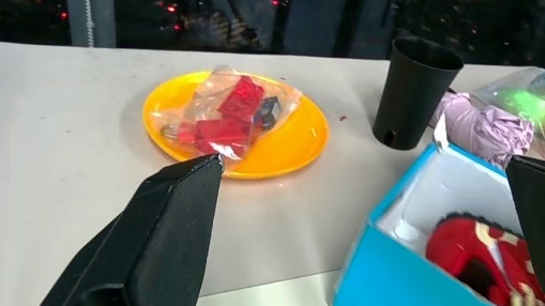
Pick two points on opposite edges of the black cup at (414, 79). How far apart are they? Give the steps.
True size ≈ 12.4 cm
Endpoints: (383, 143), (433, 43)
Apparent size = sqrt((433 - 383)^2 + (143 - 43)^2) = 112 px
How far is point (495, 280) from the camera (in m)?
0.242
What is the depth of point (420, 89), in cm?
42.7
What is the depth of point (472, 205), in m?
0.323
